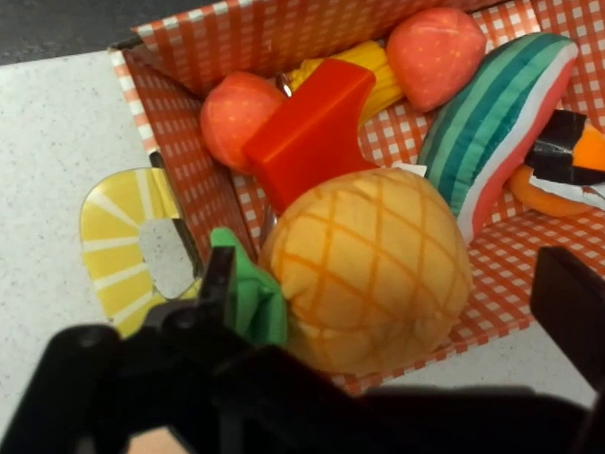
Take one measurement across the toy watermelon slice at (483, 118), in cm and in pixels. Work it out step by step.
True size ~ 4.8 cm
Edge pixels: (452, 98), (529, 147)
Apparent size = sqrt((529 - 452)**2 + (147 - 98)**2) = 91 px
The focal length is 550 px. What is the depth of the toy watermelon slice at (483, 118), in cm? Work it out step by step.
Depth = focal length * true size / apparent size = 550 * 4.8 / 91 = 29.0 cm
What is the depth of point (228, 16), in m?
0.230
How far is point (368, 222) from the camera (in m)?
0.218
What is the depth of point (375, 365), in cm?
22.6
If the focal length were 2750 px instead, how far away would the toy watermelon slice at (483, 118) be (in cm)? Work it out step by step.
Depth = focal length * true size / apparent size = 2750 * 4.8 / 91 = 145.1 cm
